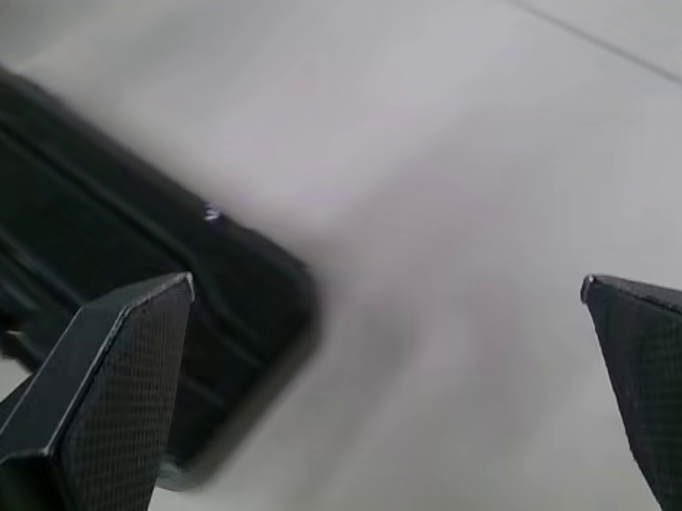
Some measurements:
est. distance pixel (655, 414) to pixel (170, 305) (cm) = 7
Euclidean pixel (48, 174)–pixel (244, 439) (cm) = 13
pixel (595, 283) camera depth (cm) = 10
distance from pixel (327, 442) to pixel (595, 283) (cm) = 11
pixel (244, 439) or pixel (655, 414) nearer camera = pixel (655, 414)
range to pixel (48, 174) (cm) = 22
viewer distance to pixel (170, 305) (cm) = 9
camera depth of pixel (167, 341) (cm) = 9
